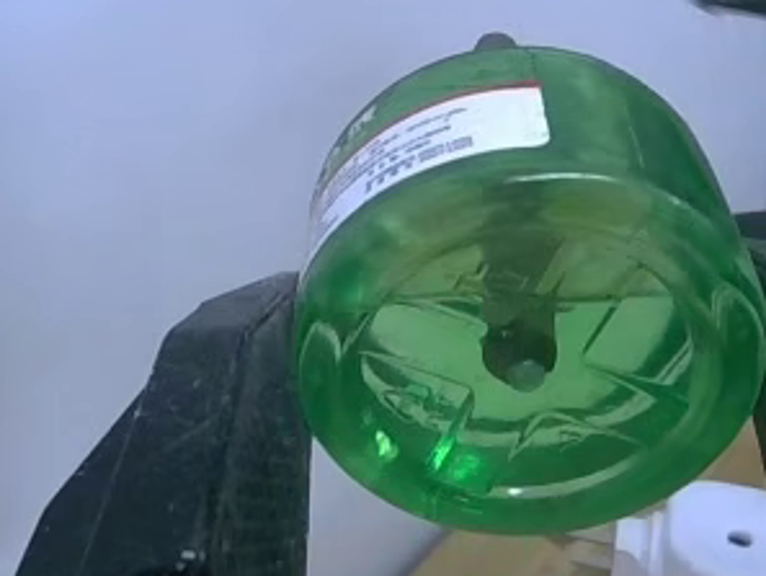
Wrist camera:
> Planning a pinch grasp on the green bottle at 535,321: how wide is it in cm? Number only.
3.9
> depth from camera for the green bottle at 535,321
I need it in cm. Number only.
9.0
